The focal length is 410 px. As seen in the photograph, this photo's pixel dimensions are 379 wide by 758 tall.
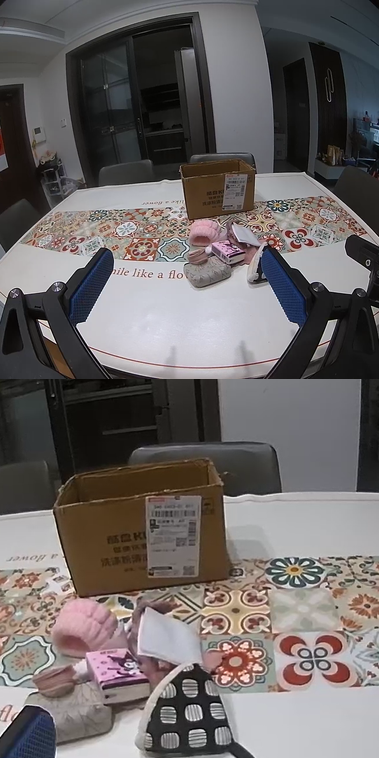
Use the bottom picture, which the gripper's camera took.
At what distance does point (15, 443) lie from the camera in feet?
6.102

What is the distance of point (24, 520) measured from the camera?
93.7 centimetres

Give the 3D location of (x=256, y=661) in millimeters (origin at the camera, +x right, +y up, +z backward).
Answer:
(76, -106, -450)

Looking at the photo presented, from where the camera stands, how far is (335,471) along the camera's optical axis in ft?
5.410

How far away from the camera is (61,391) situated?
168.9cm

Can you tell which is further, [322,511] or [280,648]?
[322,511]

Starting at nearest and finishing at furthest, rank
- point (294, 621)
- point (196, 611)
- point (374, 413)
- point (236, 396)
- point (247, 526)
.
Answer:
point (294, 621) → point (196, 611) → point (247, 526) → point (236, 396) → point (374, 413)

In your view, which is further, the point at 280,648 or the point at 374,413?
the point at 374,413

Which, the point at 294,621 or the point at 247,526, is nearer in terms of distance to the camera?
the point at 294,621

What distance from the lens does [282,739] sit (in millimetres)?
355

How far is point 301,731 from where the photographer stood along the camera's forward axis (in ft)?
1.177

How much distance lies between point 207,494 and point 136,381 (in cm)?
353.1

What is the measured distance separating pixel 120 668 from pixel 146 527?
210 mm

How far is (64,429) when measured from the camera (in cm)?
177.6

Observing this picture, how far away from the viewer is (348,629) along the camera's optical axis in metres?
0.481

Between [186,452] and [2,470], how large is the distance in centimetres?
50.4

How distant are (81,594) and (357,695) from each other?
1.353 ft

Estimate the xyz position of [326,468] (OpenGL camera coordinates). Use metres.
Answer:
(0.583, 0.436, -1.647)

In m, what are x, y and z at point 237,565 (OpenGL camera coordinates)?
(0.075, 0.006, -0.641)

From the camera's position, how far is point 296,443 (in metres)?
1.611

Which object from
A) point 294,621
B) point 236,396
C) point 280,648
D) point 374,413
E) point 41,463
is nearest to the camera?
point 280,648

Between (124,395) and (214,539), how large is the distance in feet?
10.617

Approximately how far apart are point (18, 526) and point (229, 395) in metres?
1.043
